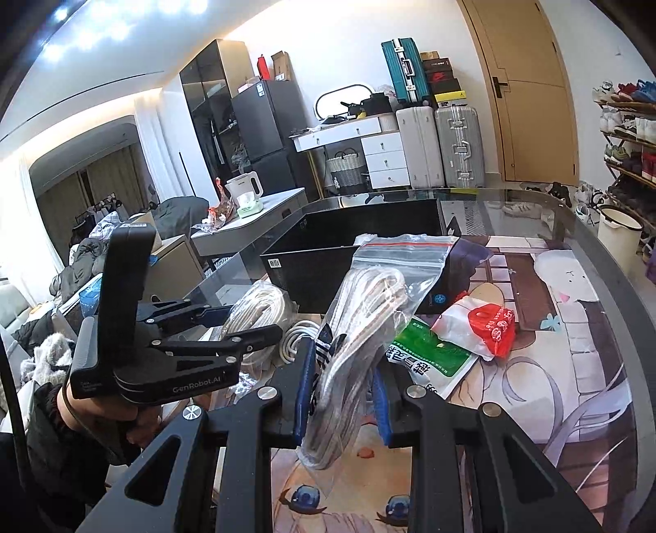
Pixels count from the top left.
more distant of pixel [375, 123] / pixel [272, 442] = pixel [375, 123]
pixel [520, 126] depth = 154 cm
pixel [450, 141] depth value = 158 cm
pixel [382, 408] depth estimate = 8 cm
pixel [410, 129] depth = 166 cm
